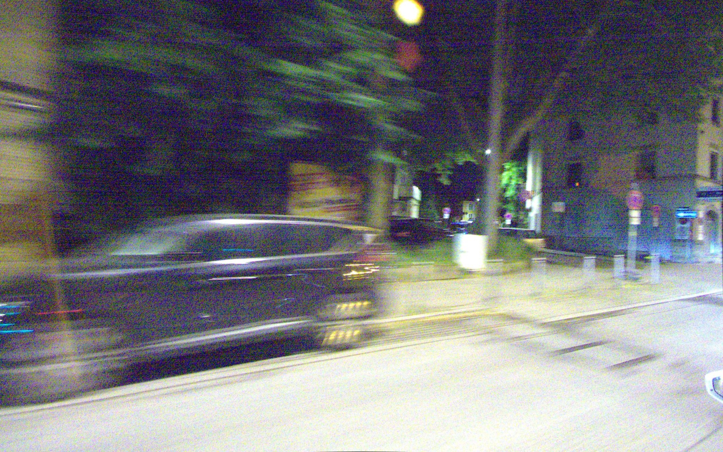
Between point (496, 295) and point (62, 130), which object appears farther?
point (496, 295)

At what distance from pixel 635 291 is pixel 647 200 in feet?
49.8

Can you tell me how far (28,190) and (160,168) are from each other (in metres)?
3.11

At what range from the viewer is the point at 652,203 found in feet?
61.6

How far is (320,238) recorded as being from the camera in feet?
15.8

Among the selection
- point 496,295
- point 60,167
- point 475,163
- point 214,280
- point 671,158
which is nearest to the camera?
point 214,280

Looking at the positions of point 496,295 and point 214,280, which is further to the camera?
point 496,295

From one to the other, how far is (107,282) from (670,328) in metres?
8.07

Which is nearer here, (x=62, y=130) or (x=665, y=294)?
(x=62, y=130)

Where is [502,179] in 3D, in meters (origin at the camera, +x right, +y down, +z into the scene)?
(13.19, -4.48, 35.36)

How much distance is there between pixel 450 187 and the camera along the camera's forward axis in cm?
5460

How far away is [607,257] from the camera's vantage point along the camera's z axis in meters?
19.3

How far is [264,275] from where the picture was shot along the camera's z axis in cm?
421

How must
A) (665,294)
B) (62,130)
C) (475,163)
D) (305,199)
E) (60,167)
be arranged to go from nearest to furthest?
1. (62,130)
2. (665,294)
3. (60,167)
4. (475,163)
5. (305,199)

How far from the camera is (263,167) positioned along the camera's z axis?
32.3 feet

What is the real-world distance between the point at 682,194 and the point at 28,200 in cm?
2726

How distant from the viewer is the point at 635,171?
26337 millimetres

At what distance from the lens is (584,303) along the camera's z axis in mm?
7993

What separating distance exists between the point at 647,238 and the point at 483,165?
13.4 m

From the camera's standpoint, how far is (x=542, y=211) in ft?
88.3

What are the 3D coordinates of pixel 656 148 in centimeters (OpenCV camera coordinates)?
(1658, -438, 2101)

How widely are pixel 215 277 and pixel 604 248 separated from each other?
25.4 m

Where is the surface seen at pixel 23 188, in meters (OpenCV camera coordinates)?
(-7.64, -0.86, 8.33)
